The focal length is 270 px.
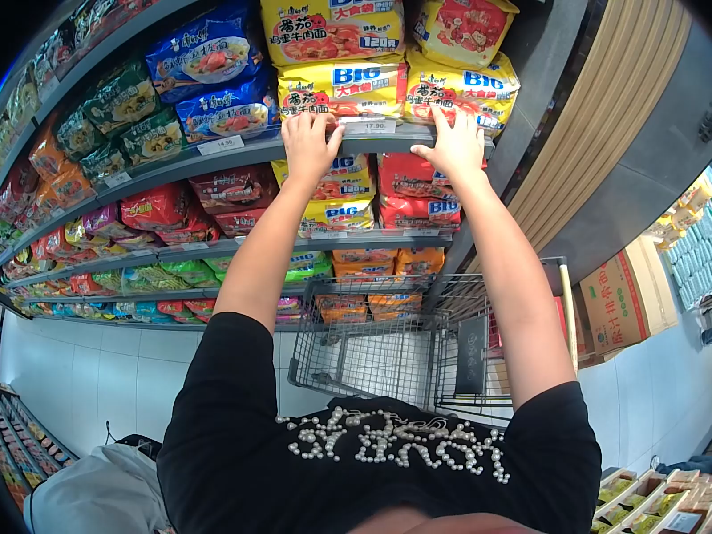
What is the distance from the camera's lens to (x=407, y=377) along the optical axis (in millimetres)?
1052

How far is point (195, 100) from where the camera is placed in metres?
0.343

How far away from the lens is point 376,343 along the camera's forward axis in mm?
1150

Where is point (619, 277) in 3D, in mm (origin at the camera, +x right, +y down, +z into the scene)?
(1040, 16, 701)

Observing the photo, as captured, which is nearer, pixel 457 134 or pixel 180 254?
pixel 457 134

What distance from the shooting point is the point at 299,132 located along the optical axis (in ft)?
1.356

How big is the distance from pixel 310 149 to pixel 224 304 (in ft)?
0.906

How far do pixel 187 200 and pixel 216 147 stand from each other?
28.7 centimetres

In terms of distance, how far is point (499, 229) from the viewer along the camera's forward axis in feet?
1.043

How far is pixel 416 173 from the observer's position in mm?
558

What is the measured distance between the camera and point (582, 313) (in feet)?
3.218

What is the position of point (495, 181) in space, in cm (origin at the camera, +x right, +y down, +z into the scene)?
(32.1, -20.5, 55.5)

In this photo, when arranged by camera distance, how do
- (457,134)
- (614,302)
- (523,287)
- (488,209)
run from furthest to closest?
1. (614,302)
2. (457,134)
3. (488,209)
4. (523,287)

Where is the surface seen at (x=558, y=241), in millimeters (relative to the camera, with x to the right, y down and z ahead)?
(622, -91, 673)

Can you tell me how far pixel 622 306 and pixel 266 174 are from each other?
4.340ft

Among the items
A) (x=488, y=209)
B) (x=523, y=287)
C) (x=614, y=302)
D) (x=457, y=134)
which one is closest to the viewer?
(x=523, y=287)

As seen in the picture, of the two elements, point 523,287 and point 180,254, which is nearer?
point 523,287

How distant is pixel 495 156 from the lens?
52.0cm

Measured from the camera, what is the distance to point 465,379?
2.762 feet

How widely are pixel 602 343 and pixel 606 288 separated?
0.789ft

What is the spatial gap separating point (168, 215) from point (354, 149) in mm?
495

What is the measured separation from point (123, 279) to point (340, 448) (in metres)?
1.419
